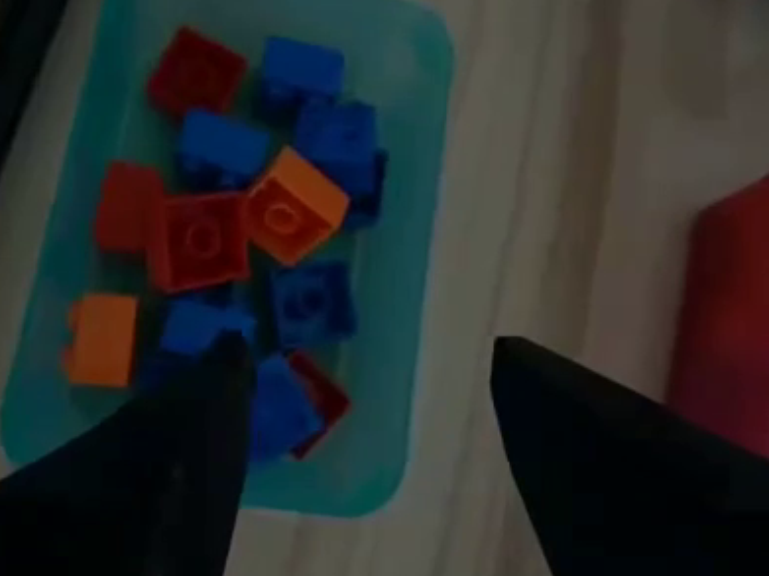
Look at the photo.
For the small orange block seen at 99,317 and the red block seen at 199,71, which is closer to the gripper's fingertips? small orange block
Relative position in the image: is the small orange block seen at 99,317 right or left of the blue block seen at 313,305? left
